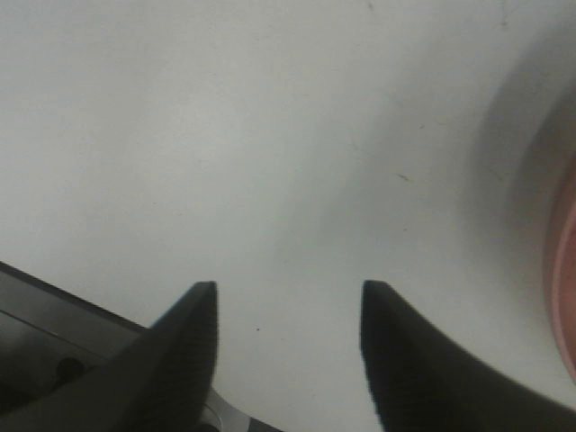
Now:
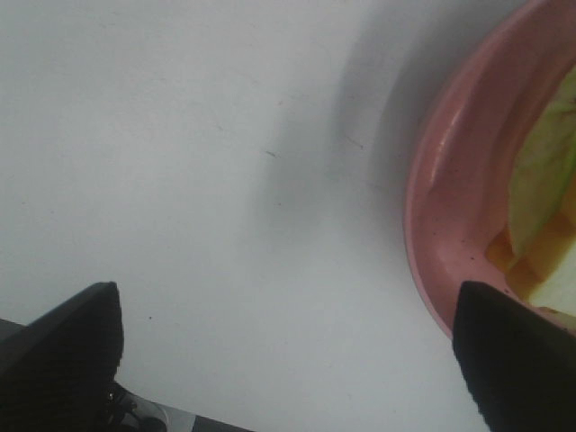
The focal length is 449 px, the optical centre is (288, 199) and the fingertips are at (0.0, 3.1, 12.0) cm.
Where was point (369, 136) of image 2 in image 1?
[510, 169]
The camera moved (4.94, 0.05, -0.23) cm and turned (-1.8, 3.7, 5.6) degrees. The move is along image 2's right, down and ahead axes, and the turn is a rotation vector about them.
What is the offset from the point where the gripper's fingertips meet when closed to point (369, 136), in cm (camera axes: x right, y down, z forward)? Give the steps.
Match in image 1: (510, 169)
Lens distortion: small
Corrected for the turn = (510, 169) rotated by (1.8, -3.7, -5.6) degrees = (471, 136)
Disparity in x = 471 - 369 = 102 px
Pixels from centre = 471 - 288 = 183 px
Depth = (focal length × move right - pixels from centre × move ahead) / disparity = (449 × 4.94 - 183 × (-0.23)) / 102 = (2218.06 - (-42.09)) / 102 = 2260.15 / 102 = 22.2 cm
Right of the camera = (x - centre x) × depth / focal length = (369 - 288) × 22.2 / 449 = 4.0 cm
Down from the camera = (y - centre y) × depth / focal length = (136 - 199) × 22.2 / 449 = -3.1 cm
Offset = (right, down, depth) - fingertips = (4.0, -3.1, 22.2) - (0.0, 3.1, 12.0) = (4.0, -6.2, 10.2) cm
Would the fingertips close on that exact spot? no
